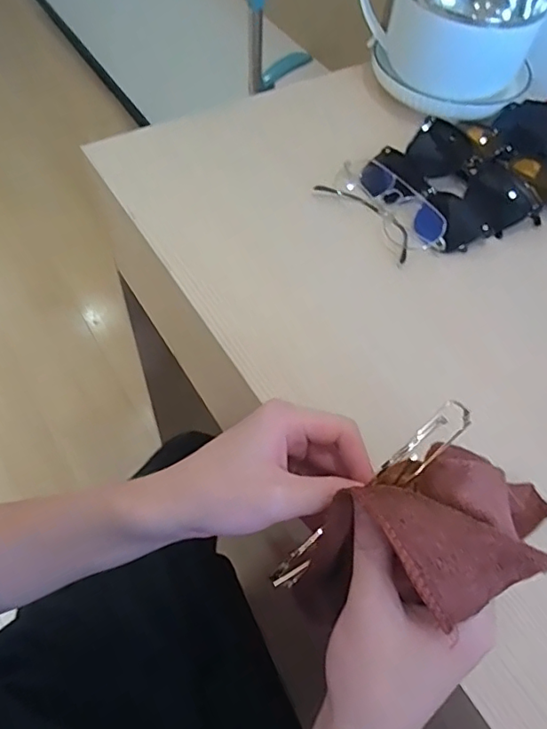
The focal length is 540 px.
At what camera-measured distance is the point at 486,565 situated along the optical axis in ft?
0.780

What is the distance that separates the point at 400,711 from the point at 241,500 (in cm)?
11.9

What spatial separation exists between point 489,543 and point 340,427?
0.096 m

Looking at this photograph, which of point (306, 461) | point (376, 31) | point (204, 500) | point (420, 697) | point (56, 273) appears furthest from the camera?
point (56, 273)

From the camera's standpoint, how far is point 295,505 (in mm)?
281

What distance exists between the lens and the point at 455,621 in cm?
23.8

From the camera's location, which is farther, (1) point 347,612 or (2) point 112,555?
(2) point 112,555

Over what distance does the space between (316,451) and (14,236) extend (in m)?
1.806

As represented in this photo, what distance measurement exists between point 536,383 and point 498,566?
0.337 meters

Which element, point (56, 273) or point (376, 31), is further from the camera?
point (56, 273)

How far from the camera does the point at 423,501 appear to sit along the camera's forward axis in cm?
25.1

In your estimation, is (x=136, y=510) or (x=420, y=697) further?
(x=136, y=510)

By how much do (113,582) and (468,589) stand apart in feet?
1.715

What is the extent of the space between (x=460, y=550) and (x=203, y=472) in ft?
0.445

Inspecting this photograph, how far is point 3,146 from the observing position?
1756 millimetres

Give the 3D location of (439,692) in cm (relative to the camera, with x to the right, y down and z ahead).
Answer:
(7.7, 15.1, 24.6)

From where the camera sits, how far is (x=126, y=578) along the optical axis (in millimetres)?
652

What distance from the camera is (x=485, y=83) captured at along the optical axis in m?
0.591

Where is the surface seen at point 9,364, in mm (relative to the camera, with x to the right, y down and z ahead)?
(-905, 1, 1846)

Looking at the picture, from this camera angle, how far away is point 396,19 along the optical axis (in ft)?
1.904

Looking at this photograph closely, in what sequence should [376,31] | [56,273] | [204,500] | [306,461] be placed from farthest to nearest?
[56,273], [376,31], [306,461], [204,500]

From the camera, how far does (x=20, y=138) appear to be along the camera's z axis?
1.765 m

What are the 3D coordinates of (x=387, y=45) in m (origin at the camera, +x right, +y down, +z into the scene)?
(0.127, -0.353, 0.597)
